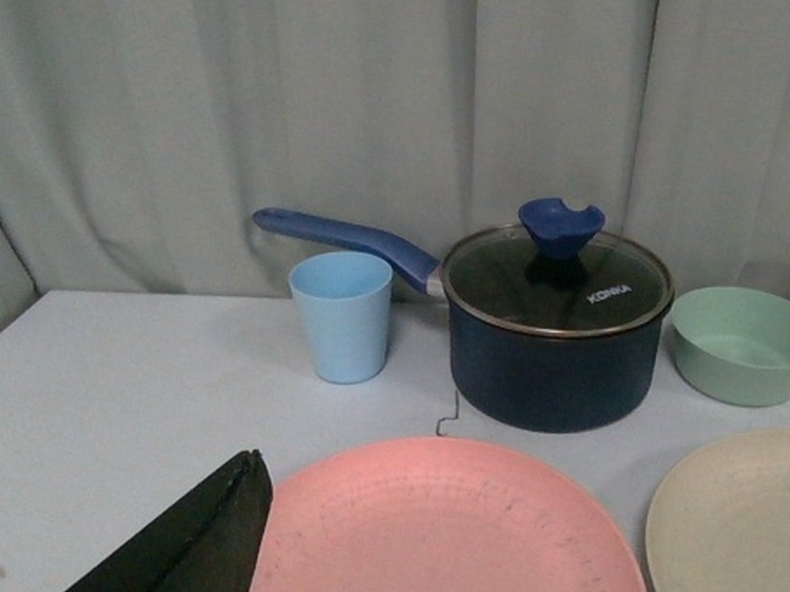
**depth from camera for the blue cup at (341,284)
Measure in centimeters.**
55.1

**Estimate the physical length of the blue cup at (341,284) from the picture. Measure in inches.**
4.0

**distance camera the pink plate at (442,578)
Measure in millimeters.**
388

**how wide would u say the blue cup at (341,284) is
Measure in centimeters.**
6.4

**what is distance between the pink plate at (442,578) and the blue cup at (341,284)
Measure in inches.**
9.9

